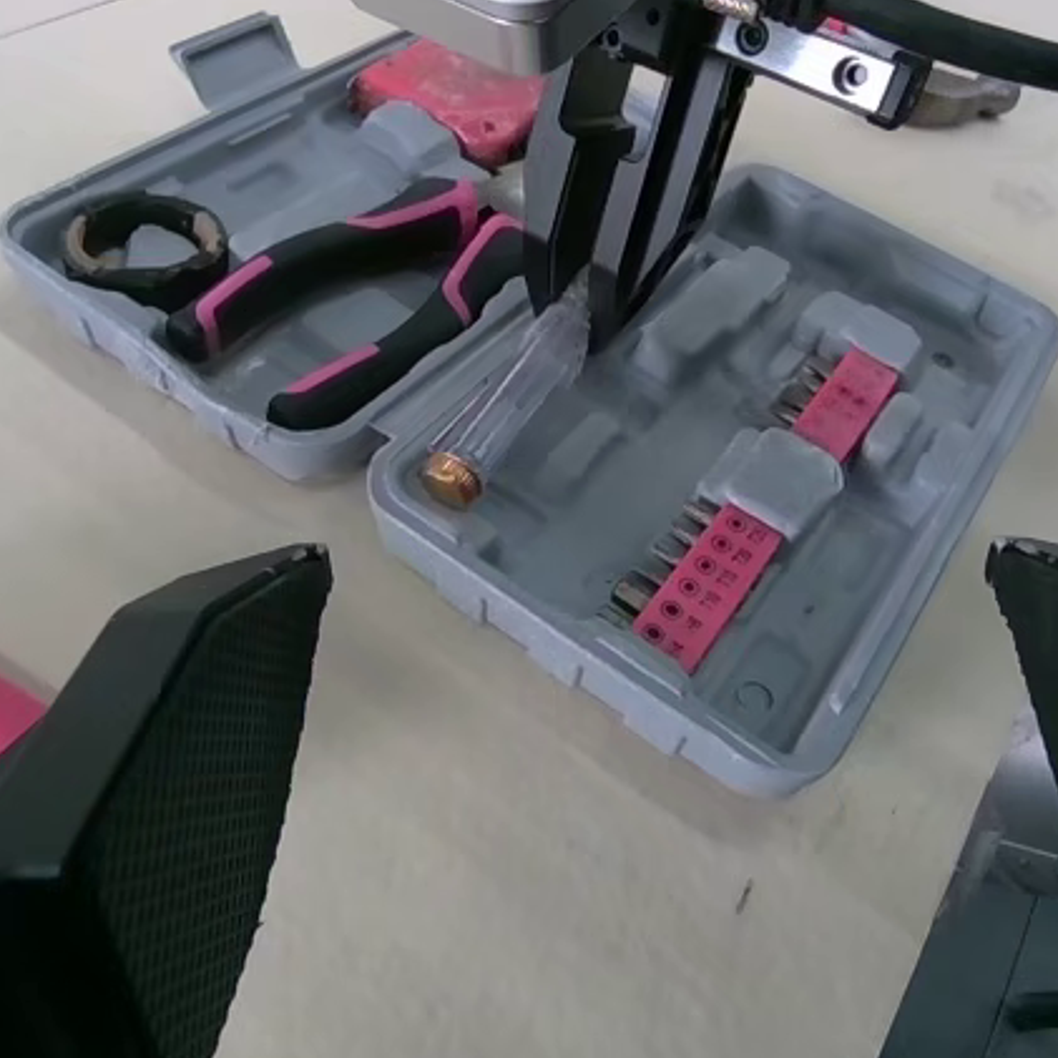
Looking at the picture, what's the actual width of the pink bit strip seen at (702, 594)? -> ~1.6 centimetres
